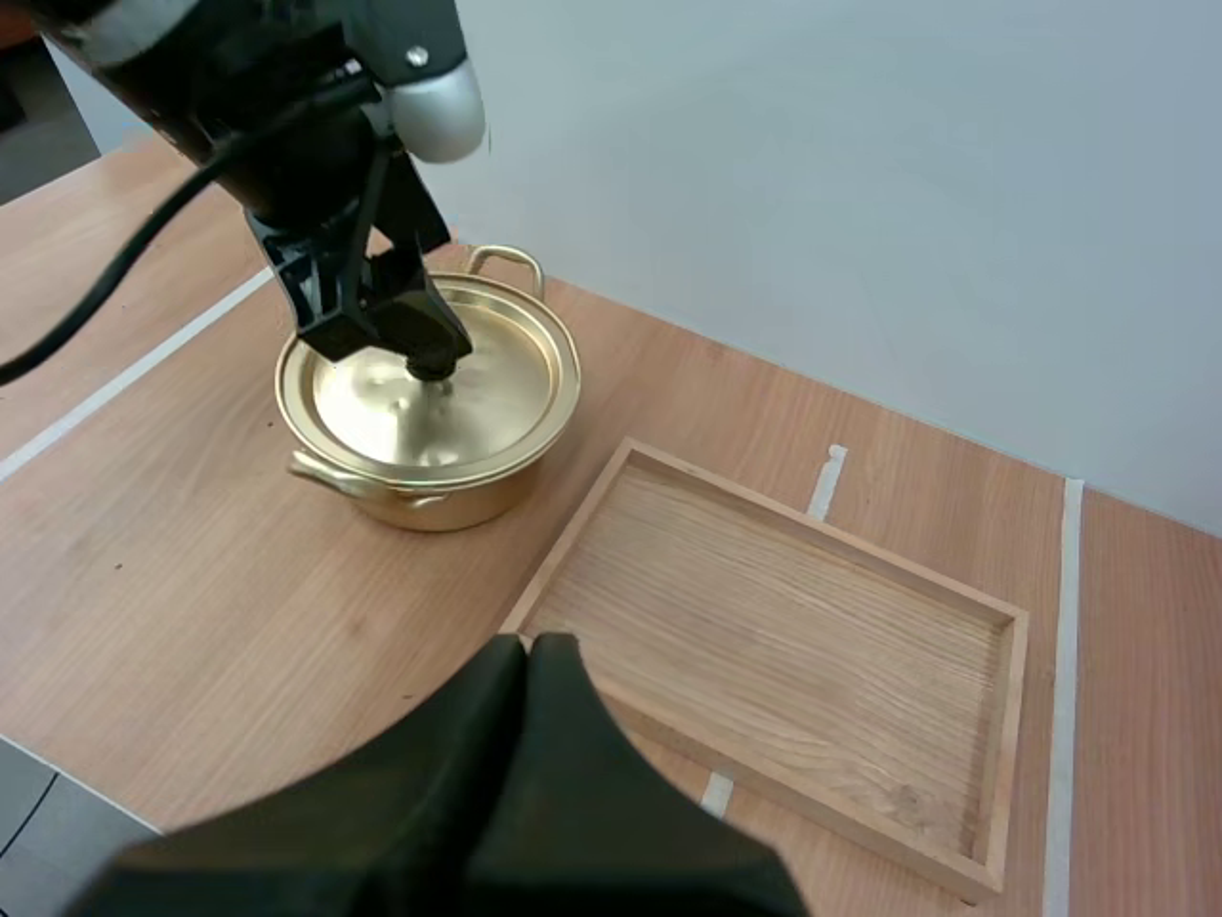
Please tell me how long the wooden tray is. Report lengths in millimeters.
258
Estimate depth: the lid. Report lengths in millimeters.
390
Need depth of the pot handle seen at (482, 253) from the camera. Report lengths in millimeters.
473
